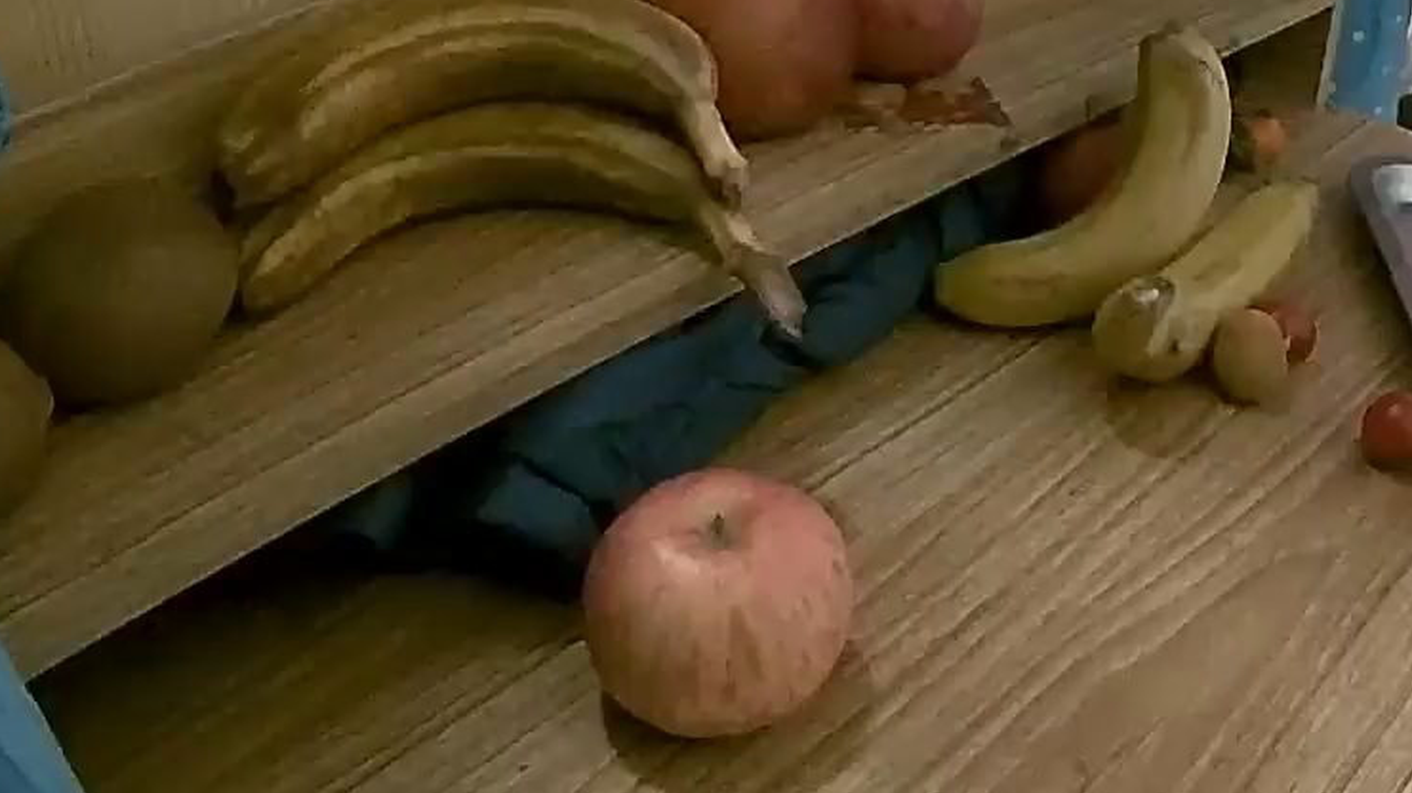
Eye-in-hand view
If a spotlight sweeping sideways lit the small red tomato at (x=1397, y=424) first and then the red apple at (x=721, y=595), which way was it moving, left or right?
Left

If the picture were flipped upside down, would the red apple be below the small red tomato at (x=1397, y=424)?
No

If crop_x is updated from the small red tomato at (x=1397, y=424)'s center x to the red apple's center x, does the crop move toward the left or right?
Left

